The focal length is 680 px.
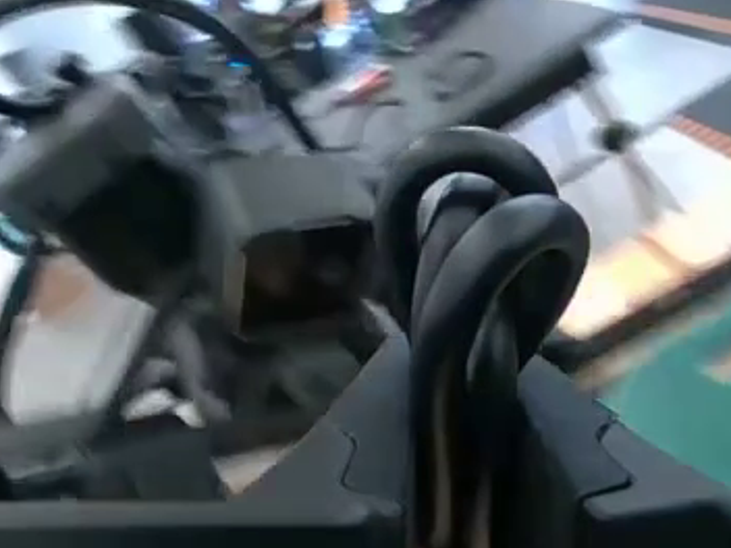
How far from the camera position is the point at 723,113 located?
2.14 metres

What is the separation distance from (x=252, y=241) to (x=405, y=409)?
109 millimetres

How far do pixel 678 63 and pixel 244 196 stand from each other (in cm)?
281.3

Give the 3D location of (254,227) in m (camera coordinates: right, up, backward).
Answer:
(-0.029, 0.013, -0.181)

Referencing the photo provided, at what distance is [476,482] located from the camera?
0.281 feet

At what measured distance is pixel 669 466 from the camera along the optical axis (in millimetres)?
66

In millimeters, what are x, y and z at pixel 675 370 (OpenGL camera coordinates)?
(167, -52, -358)

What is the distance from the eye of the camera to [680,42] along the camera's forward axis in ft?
8.86

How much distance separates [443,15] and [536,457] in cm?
113.2

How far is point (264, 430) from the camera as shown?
20.1 cm

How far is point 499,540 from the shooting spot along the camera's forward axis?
90 mm

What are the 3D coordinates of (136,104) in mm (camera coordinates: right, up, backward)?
(-72, 54, -213)

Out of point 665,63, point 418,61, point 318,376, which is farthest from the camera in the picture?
point 665,63

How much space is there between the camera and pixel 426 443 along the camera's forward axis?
0.08 metres

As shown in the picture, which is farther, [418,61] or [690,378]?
[418,61]

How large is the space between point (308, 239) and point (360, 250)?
1.7cm

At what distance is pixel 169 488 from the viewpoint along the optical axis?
0.18m

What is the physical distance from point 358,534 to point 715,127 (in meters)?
2.40

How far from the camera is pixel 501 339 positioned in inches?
3.26

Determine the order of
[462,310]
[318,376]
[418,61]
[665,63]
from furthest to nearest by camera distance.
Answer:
[665,63] > [418,61] > [318,376] > [462,310]

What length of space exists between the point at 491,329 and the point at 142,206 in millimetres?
170

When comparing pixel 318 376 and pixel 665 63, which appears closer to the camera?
pixel 318 376

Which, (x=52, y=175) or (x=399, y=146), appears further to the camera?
(x=399, y=146)
